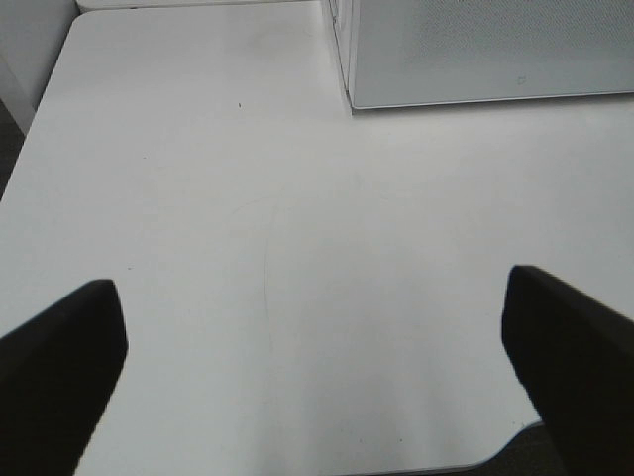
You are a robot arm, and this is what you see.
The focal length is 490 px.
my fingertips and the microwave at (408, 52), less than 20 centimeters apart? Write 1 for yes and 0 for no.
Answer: 0
